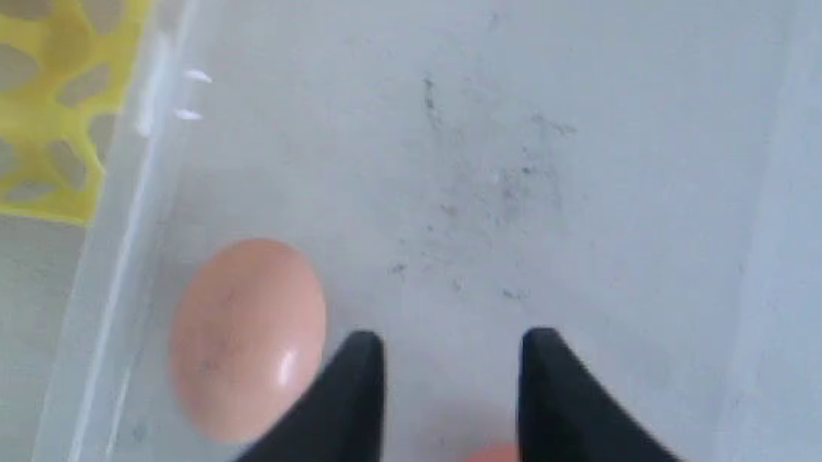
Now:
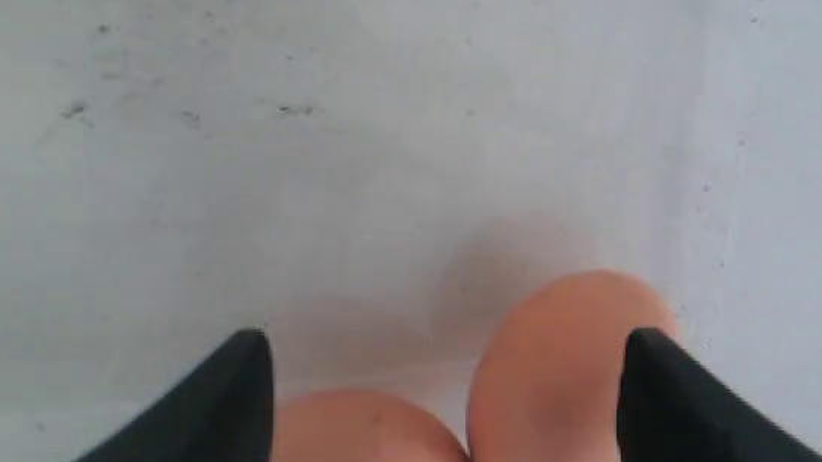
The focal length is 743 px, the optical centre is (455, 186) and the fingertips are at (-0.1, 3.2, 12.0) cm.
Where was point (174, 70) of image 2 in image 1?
[458, 258]
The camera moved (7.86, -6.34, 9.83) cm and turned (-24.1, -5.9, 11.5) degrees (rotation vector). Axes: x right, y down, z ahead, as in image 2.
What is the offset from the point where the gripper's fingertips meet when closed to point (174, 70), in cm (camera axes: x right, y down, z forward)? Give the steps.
In image 1: (458, 258)
Lens distortion: small
With the camera's turn undone = (458, 258) rotated by (24.1, 5.9, -11.5) degrees = (520, -73)
Shift in x = 520 - 174 = 346 px
Pixels from centre = 520 - 455 = 65 px
Depth = (focal length * move right - pixels from centre * move ahead) / shift = (743 * 7.86 - 65 * 9.83) / 346 = (5839.98 - 638.95) / 346 = 5201.03 / 346 = 15.0 cm
Right of the camera = (x - centre x) * depth / focal length = (174 - 455) * 15.0 / 743 = -5.7 cm
Down from the camera = (y - centre y) * depth / focal length = (70 - 186) * 15.0 / 743 = -2.3 cm
From the fingertips = (right, down, depth) - fingertips = (-5.7, -2.3, 15.0) - (-0.1, 3.2, 12.0) = (-5.6, -5.5, 3.0) cm
Between the fingers? no
